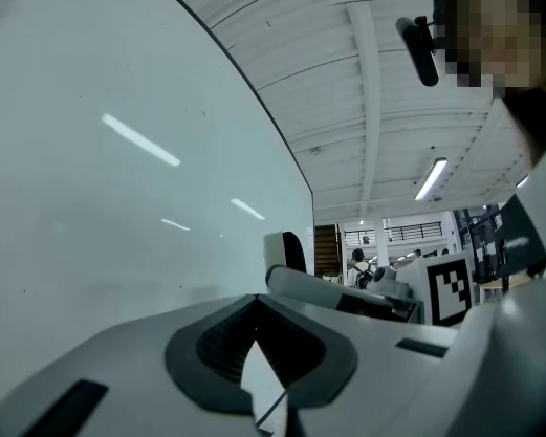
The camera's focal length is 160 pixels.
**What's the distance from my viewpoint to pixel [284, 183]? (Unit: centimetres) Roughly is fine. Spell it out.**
Fifty-one centimetres

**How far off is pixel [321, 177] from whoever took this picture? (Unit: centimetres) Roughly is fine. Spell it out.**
Two hundred seventy-six centimetres

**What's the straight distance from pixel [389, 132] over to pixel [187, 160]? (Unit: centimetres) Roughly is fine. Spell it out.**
Two hundred thirty-eight centimetres

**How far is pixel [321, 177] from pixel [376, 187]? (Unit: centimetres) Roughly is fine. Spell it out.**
One hundred seventeen centimetres

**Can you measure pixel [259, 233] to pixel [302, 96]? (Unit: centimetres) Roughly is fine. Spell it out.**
One hundred sixty-nine centimetres

